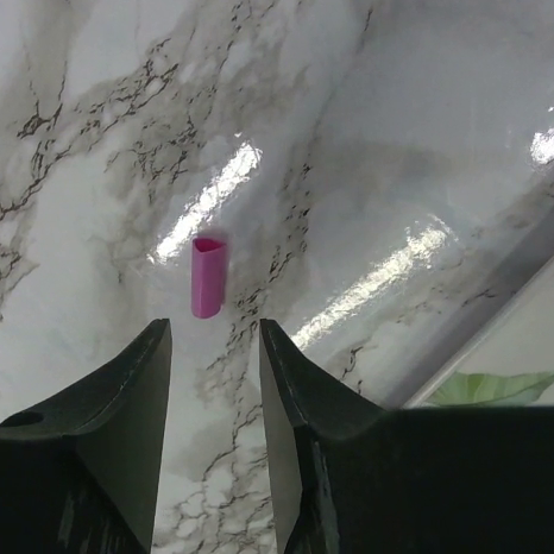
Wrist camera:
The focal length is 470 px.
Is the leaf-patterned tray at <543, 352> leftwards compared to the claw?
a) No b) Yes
a) No

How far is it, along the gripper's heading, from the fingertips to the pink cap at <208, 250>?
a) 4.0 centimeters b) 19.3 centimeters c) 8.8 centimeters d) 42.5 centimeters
a) 4.0 centimeters

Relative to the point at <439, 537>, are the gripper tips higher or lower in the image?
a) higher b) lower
a) higher

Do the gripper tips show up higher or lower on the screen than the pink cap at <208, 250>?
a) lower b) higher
a) lower

